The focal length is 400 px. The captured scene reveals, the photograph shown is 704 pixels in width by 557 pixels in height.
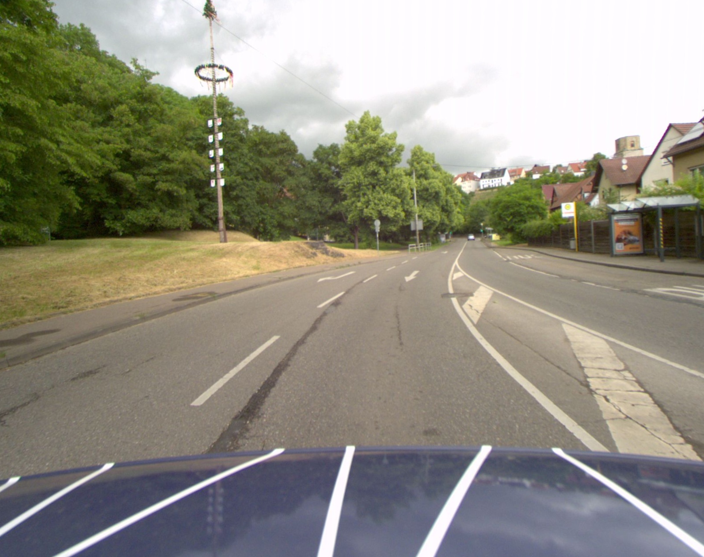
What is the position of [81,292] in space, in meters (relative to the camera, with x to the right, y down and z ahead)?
(-7.74, 0.37, 11.56)

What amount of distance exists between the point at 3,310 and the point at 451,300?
35.5 feet

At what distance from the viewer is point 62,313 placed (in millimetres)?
9370

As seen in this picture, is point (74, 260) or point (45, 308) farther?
point (74, 260)

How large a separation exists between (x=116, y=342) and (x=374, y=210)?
116 feet

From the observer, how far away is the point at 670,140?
3724 cm

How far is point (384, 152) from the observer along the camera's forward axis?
41088 millimetres

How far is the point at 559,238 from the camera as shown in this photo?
112 ft

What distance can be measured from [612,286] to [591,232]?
47.7ft

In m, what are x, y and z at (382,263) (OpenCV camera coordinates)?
(2.18, -1.17, 28.59)

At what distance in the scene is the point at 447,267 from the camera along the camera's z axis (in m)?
22.0

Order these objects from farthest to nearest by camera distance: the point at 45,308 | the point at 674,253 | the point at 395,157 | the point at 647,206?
the point at 395,157, the point at 674,253, the point at 647,206, the point at 45,308

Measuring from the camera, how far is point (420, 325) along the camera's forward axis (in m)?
8.04

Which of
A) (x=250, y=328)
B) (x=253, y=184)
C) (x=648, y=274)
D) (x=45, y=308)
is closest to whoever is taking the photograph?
(x=250, y=328)

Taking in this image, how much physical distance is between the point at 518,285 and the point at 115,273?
1455 cm

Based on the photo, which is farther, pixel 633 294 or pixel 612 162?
pixel 612 162

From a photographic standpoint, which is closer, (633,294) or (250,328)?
(250,328)

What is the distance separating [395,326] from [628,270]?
1289 cm

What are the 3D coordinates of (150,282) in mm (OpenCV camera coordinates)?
(-6924, 110, 13911)

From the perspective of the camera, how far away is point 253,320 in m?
9.02

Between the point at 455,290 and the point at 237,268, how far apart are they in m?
11.3

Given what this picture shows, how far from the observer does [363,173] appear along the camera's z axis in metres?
41.6

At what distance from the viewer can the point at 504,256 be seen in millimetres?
31150
